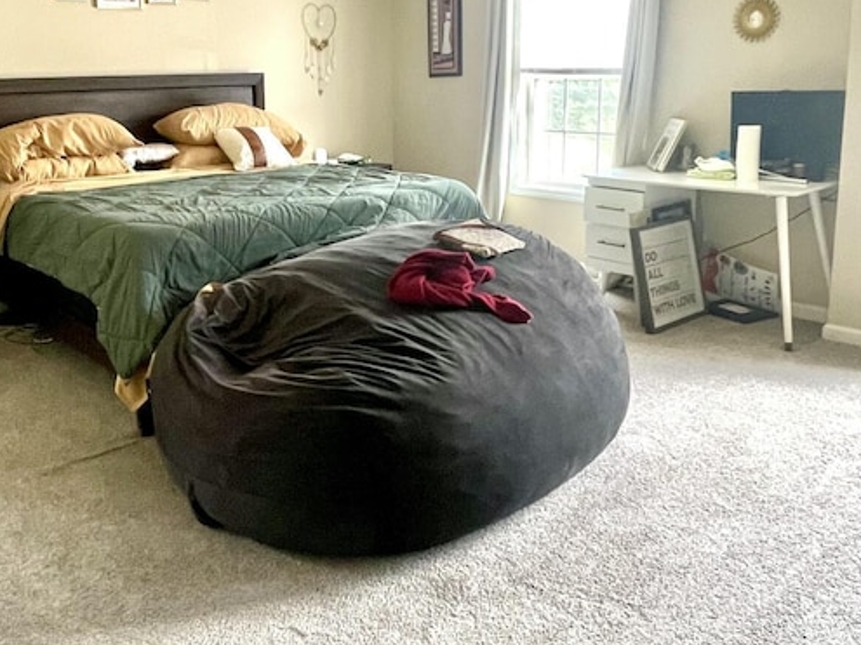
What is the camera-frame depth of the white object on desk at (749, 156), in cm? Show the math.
Edges: (749, 124), (747, 186)
Real span across the line of sight ≈ 30.6 cm
Span in the image = √((749 − 747)² + (186 − 124)²) = 62 px
Focal length ≈ 800 px
Depth = focal length × real span ÷ span in the image = 800 × 30.6 ÷ 62 = 394.8 cm
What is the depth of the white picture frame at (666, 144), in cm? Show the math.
Edges: (681, 117), (654, 171)
Real span across the line of sight ≈ 34.2 cm
Span in the image = √((681 − 654)² + (171 − 117)²) = 60 px
Depth = focal length × real span ÷ span in the image = 800 × 34.2 ÷ 60 = 456.0 cm
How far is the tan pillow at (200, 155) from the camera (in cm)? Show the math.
Edges: (171, 164), (229, 162)
Real span across the line of sight ≈ 34.9 cm
Span in the image = √((229 − 171)² + (164 − 162)²) = 58 px
Depth = focal length × real span ÷ span in the image = 800 × 34.9 ÷ 58 = 481.4 cm
